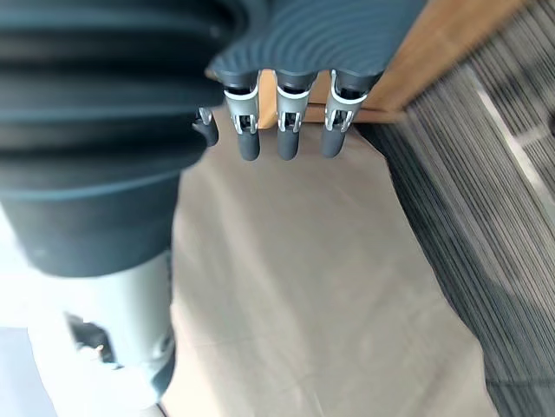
more distant of pixel (396, 90) / pixel (506, 60) = pixel (396, 90)
pixel (287, 148) depth from viewpoint (mm) = 173
range offset pixel (525, 388) behind pixel (533, 166) (mm) = 72
camera depth of pixel (377, 292) (mm) = 423
pixel (114, 335) range from camera (mm) = 80
